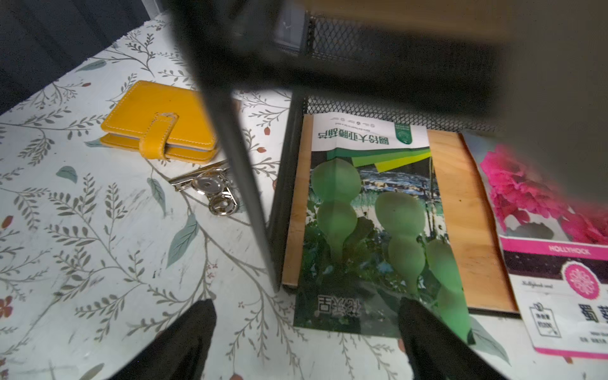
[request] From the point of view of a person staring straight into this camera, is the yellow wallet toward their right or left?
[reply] Right
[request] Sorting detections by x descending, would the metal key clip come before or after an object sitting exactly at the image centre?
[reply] After
